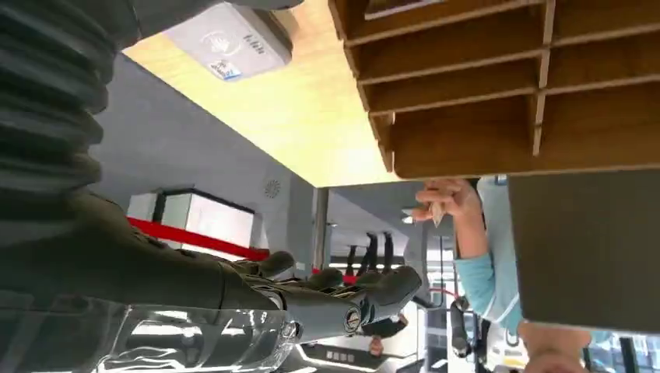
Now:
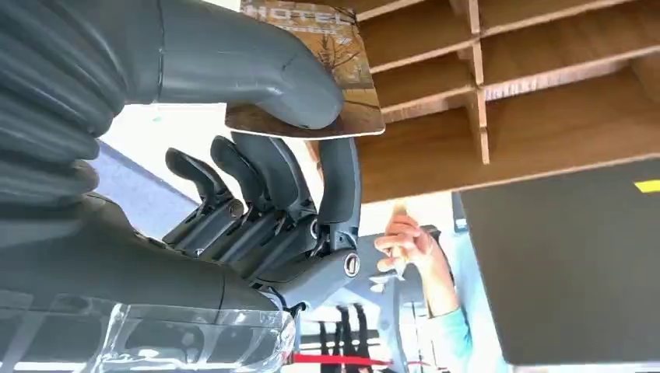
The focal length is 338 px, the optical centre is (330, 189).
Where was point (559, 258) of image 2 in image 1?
[592, 235]
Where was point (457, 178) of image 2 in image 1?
[506, 165]
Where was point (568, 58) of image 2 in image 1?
[638, 68]
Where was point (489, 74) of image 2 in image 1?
[554, 80]
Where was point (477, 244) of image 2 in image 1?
[515, 216]
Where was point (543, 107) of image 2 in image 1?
[605, 100]
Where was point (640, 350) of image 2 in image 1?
[647, 322]
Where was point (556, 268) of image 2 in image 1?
[587, 244]
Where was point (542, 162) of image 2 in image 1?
[591, 158]
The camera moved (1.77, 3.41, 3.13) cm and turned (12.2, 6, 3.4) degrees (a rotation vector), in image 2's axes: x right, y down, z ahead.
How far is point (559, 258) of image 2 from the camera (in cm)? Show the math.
In image 1: (592, 235)
Lens distortion: small
Without the rotation = (592, 235) rotated by (-12.2, -6, -3.4) degrees = (554, 291)
Parallax in y = 291 − 258 = 33 px
Pixels from centre = 291 − 189 = 102 px
Depth = (focal length × move down − pixels from centre × move ahead) ÷ parallax = (338 × 3.41 − 102 × 3.13) ÷ 33 = (1152.58 − 319.26) ÷ 33 = 833.32 ÷ 33 = 25.3 cm
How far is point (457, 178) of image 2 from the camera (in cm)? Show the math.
In image 1: (506, 165)
Lens distortion: small
Without the rotation = (506, 165) rotated by (-12.2, -6, -3.4) degrees = (464, 228)
Parallax in y = 228 − 178 = 50 px
Pixels from centre = 228 − 189 = 39 px
Depth = (focal length × move down − pixels from centre × move ahead) ÷ parallax = (338 × 3.41 − 39 × 3.13) ÷ 50 = (1152.58 − 122.07) ÷ 50 = 1030.51 ÷ 50 = 20.6 cm
